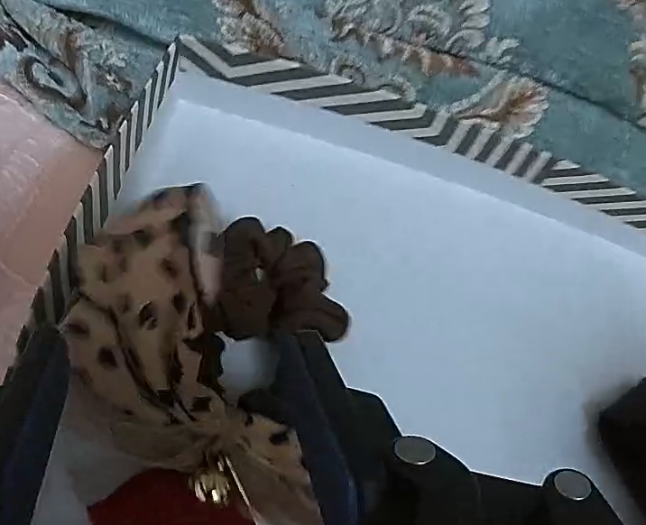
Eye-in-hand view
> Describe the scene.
A gripper reaches into a white-lined box with a striped rim. Inside are fabric hair accessories, one spotted and one dark brown, with something red near the bottom. Patterned blue fabric and a pink surface lie around the box.
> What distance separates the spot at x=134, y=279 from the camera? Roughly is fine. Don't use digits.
five inches
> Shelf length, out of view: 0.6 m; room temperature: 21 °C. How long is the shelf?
0.6 m
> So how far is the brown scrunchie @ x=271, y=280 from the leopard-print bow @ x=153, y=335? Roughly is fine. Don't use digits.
two inches
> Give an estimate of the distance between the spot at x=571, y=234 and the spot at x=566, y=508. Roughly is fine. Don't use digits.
nine inches
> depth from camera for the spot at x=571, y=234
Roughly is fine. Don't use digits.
eleven inches
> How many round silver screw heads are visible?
Two
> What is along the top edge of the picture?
Blue patterned fabric
